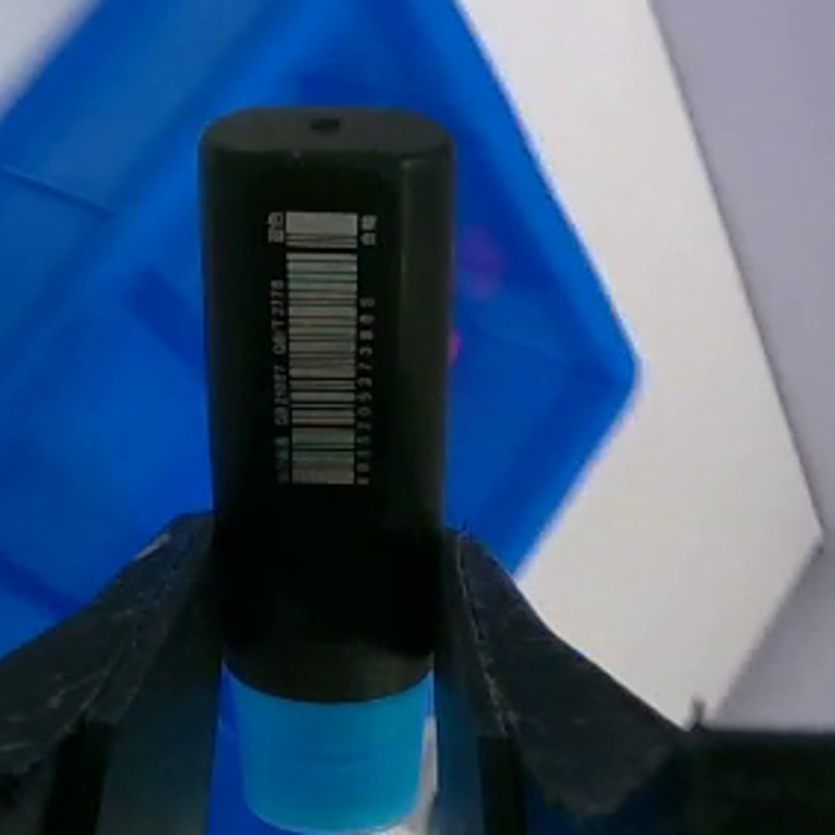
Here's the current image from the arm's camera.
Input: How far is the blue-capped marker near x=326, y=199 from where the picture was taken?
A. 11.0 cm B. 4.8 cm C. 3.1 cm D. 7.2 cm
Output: A
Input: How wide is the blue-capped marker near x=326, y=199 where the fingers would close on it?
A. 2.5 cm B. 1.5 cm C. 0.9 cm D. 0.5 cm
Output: A
